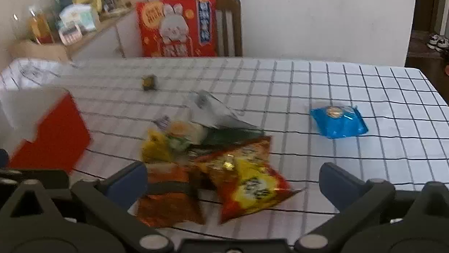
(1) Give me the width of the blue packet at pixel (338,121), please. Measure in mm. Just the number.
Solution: 52
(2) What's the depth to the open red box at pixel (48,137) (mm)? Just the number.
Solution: 331
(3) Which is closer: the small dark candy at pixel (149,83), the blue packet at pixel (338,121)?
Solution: blue packet
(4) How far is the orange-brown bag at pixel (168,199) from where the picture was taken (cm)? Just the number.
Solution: 28.3
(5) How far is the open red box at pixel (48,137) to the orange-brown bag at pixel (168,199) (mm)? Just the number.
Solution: 217
